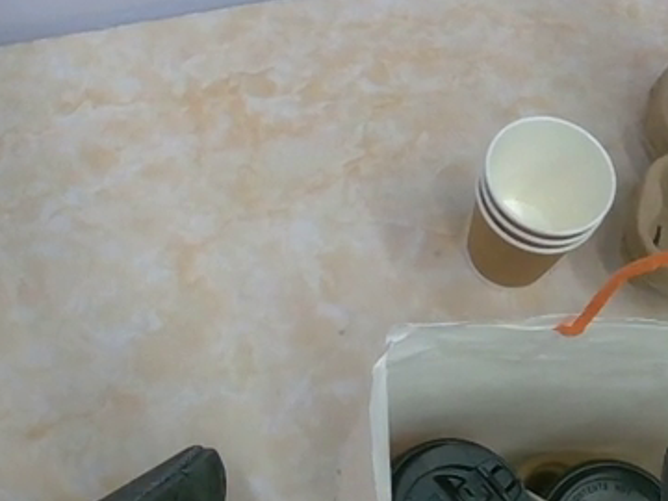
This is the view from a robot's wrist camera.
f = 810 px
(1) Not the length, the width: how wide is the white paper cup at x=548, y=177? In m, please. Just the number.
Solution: 0.088
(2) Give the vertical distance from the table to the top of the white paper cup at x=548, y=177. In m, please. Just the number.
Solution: 0.117
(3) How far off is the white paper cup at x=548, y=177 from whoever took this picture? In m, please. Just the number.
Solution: 0.526
